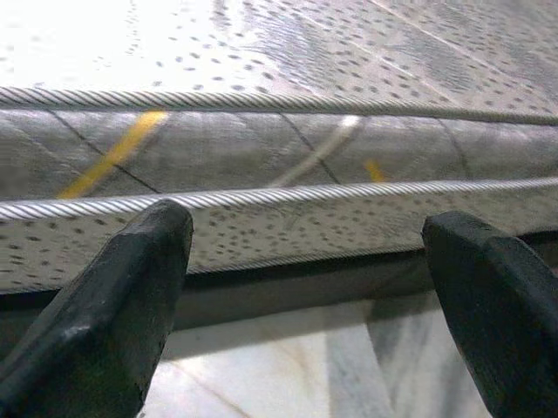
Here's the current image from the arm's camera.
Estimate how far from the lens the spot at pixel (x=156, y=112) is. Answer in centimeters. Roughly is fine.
~22 cm

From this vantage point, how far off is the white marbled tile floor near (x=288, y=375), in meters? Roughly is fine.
~0.56 m

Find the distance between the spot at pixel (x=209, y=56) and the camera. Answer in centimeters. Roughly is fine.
~27 cm

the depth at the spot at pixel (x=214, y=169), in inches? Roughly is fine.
~10 in

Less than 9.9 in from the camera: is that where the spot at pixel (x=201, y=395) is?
nope

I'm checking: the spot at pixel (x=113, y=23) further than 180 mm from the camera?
yep

